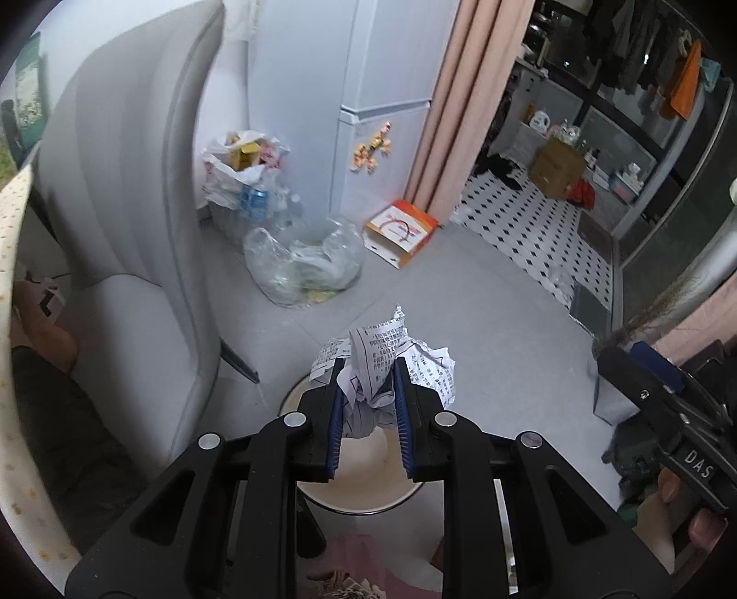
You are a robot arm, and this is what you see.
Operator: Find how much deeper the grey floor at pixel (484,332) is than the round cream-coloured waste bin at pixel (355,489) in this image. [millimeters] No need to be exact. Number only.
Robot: 557
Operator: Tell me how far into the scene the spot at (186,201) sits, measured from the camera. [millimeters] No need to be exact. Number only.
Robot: 213
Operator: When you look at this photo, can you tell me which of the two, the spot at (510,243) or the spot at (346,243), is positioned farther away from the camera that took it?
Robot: spot at (510,243)
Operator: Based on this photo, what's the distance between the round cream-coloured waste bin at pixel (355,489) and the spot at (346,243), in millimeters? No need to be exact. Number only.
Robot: 623
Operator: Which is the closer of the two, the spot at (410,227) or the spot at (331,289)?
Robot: spot at (331,289)
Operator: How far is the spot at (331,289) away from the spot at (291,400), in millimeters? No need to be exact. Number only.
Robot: 566
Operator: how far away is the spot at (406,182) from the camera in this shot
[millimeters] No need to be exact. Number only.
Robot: 1138
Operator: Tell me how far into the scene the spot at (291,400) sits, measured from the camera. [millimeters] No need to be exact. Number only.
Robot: 387
